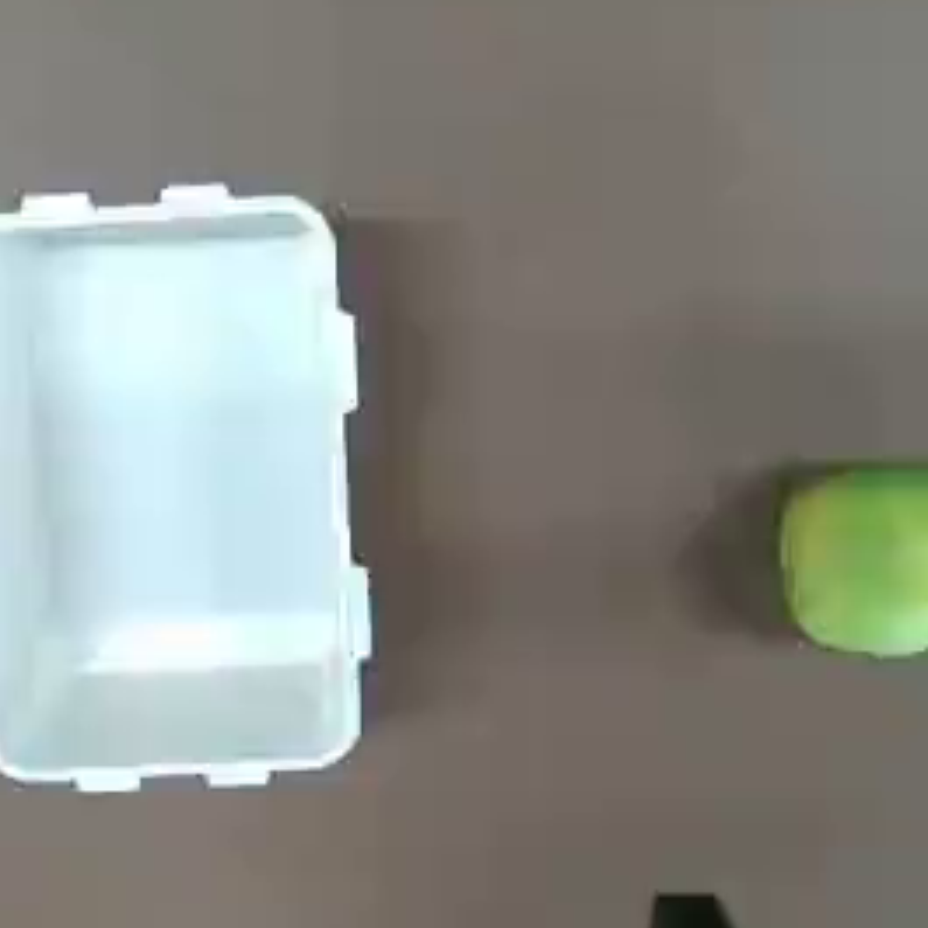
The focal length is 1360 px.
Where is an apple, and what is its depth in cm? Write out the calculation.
Location: (880, 565)
Edge pixels: (877, 464), (877, 656)
Apparent size = 656 − 464 = 192 px
True size ≈ 8.1 cm
Distance from the camera = focal length × true size / apparent size = 1360 × 8.1 / 192 = 57.4 cm
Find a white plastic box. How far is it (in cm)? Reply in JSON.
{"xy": [141, 488], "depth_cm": 61.6}
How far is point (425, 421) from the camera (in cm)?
61.0
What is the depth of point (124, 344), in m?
0.605
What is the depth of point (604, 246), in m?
0.596
